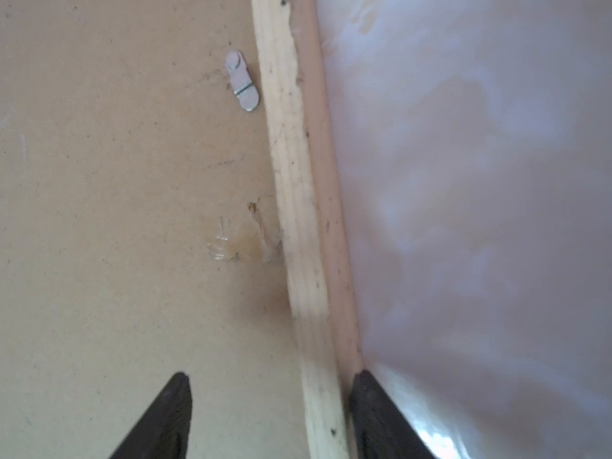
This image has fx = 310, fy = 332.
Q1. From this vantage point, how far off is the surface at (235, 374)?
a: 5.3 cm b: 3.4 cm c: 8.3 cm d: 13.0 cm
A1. d: 13.0 cm

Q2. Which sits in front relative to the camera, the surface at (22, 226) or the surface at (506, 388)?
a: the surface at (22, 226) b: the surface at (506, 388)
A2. b: the surface at (506, 388)

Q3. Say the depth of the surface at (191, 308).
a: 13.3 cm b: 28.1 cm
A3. a: 13.3 cm

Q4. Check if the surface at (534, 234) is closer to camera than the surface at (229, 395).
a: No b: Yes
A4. b: Yes

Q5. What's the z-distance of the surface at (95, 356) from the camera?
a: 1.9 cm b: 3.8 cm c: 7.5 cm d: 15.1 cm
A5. d: 15.1 cm

